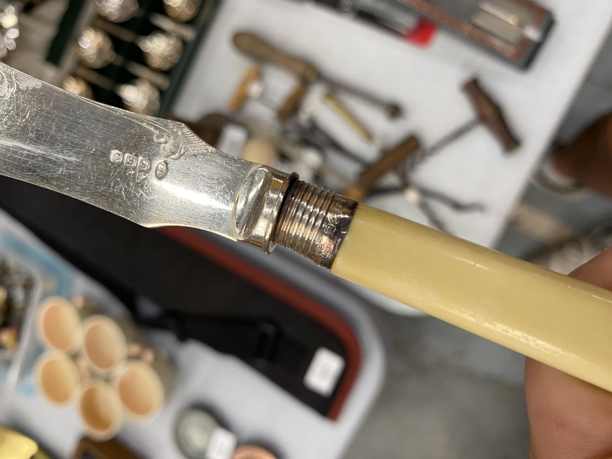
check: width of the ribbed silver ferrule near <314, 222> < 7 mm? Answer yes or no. No.
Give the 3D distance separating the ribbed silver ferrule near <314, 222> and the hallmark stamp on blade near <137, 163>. Roughly 4.5 cm.
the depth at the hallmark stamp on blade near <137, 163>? Roughly 11.7 cm.
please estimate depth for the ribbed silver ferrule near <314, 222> Roughly 11.4 cm.
